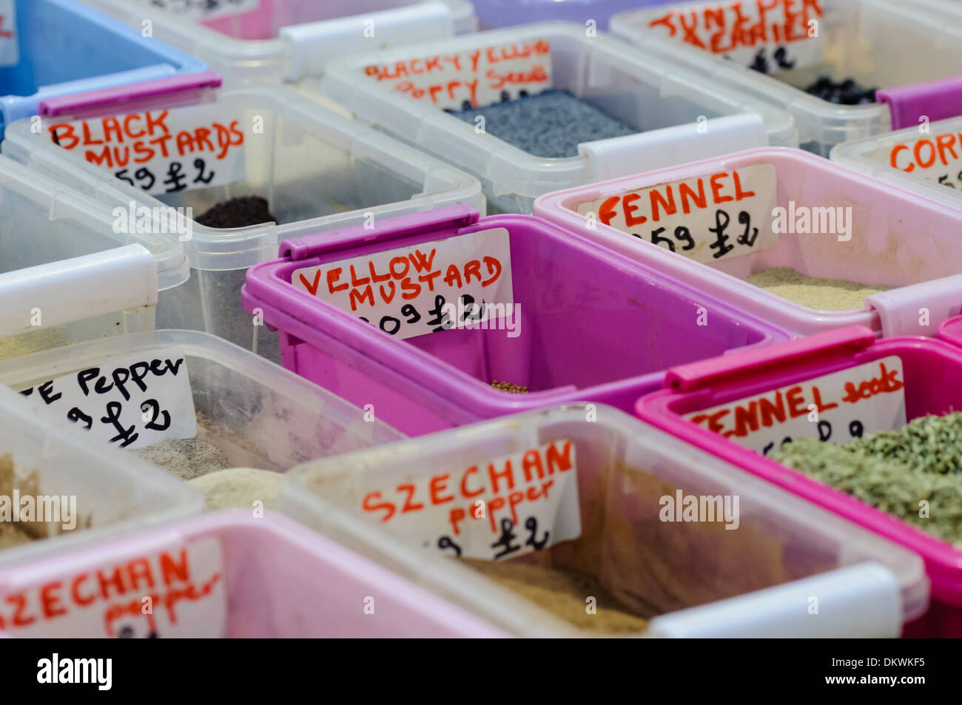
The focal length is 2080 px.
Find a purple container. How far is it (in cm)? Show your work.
Location: (549, 352)
Edges: (246, 306), (788, 336)
Apparent span = sqrt((788 - 246)**2 + (336 - 306)**2) = 543 px
Physical span ~ 25.3 cm
Distance from the camera = focal length * physical span / apparent span = 2080 * 25.3 / 543 = 96.9 cm
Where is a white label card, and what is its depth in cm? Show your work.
Location: (422, 284)
Edges: (294, 285), (510, 276)
Apparent span = sqrt((510 - 294)**2 + (285 - 276)**2) = 216 px
Physical span ~ 10.4 cm
Distance from the camera = focal length * physical span / apparent span = 2080 * 10.4 / 216 = 100.1 cm
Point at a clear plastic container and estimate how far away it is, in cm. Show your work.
Location: (633, 535)
Edges: (287, 477), (926, 588)
Apparent span = sqrt((926 - 287)**2 + (588 - 477)**2) = 649 px
Physical span ~ 24.7 cm
Distance from the camera = focal length * physical span / apparent span = 2080 * 24.7 / 649 = 79.2 cm
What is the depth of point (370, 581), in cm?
74.0
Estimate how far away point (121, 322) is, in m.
0.981
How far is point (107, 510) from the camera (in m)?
0.811
